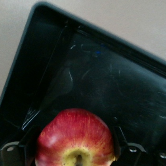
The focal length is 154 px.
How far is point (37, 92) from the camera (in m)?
0.282
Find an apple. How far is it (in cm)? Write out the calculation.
Pixel: (75, 141)
Opposite edges: (37, 140), (113, 140)
Span in pixels = 113 − 37 = 76 px
True span ≈ 6.5 cm
Depth = focal length × true span / span in pixels = 154 × 6.5 / 76 = 13.2 cm
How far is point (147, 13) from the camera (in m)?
0.232
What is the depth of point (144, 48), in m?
0.243
